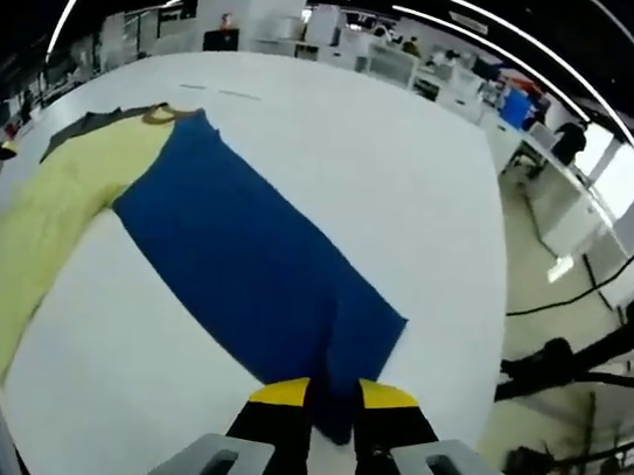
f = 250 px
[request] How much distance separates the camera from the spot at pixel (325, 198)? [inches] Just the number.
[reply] 8.7
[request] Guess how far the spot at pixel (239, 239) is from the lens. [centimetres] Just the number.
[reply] 17.4
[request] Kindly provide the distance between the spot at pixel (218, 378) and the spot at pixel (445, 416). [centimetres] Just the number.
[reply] 13.9
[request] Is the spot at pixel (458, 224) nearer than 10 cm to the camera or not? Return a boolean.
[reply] false
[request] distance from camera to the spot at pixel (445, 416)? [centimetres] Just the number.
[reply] 10.9
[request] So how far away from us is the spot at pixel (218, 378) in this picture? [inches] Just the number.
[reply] 4.3
